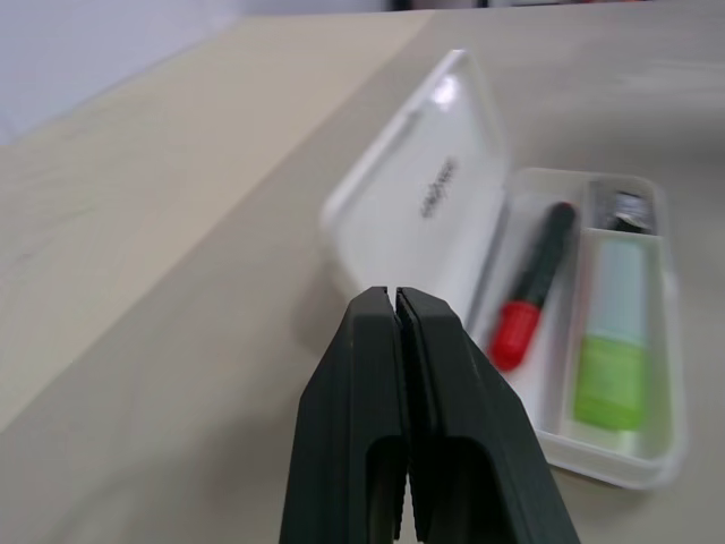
In this image, is point column 580, row 381 over 40 centimetres away from the camera?
Nope.
Please compute the straight-line distance between the case at column 431, row 205 and point column 671, row 320. Answer in a sentence.
The distance is about 12.1 centimetres.
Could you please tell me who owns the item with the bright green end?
I'm sorry, but I can't tell who owns it from a photo.
Is point column 24, row 227 farther from the camera than the case at column 431, row 205, or is it the other way around? Answer in a sentence.
It would be point column 24, row 227.
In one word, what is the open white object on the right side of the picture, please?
Case
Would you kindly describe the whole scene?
A dark two-fingered gripper points towards an open white case resting on a pale surface. Inside the case are a dark, pen-like item with a red end, a pale item with a bright green end, and a small dark and shiny item in a corner compartment. The picture is rather blurry beyond the gripper.
